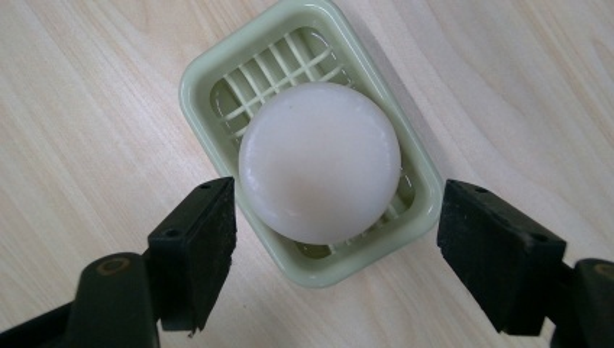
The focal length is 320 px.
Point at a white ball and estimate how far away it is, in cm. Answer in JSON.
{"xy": [320, 154], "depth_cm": 12.2}
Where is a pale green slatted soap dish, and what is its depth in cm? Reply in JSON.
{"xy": [294, 47], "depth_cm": 15.4}
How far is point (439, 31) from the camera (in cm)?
16.0
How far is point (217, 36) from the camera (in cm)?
17.0
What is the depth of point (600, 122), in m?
0.159
